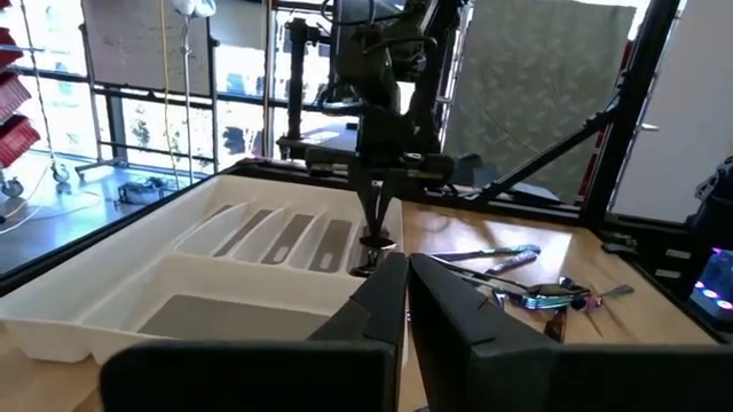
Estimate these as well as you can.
Nearer to camera: the spot at (157, 228), or the spot at (612, 45)?
The spot at (157, 228).
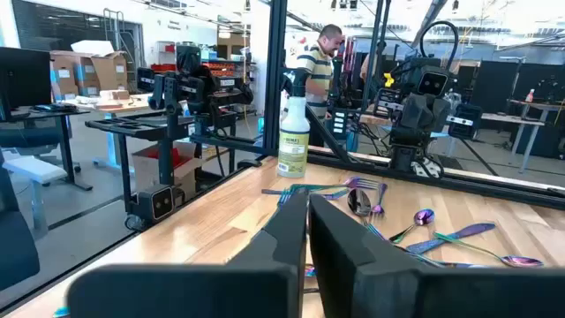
Nearer to camera: the spot at (133, 17), or the spot at (136, 109)?
The spot at (136, 109).
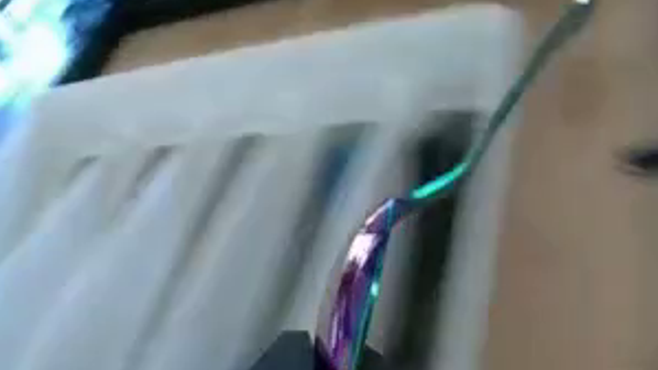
Nearer to camera: the spot at (476, 113), or the spot at (577, 221)?
The spot at (577, 221).
